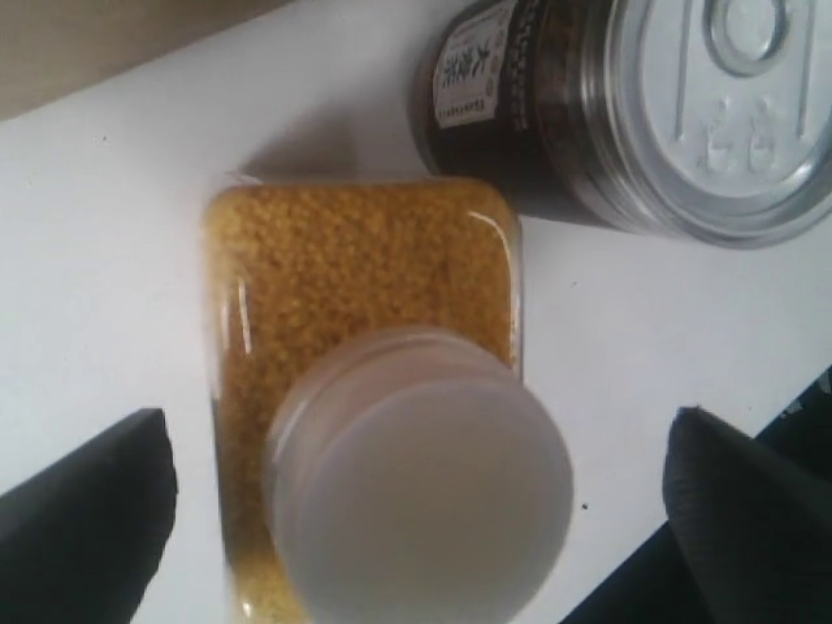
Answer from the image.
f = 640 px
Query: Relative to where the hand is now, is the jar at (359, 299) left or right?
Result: Left
